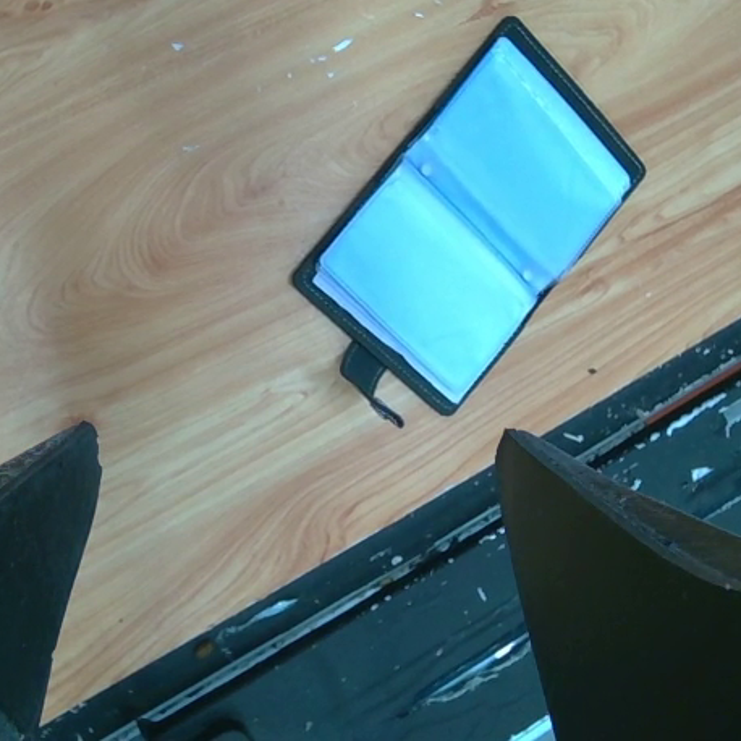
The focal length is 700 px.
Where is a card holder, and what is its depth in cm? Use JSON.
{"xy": [474, 219], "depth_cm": 32.0}
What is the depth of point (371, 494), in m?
0.339
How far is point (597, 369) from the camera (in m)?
0.361
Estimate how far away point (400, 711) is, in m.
0.362
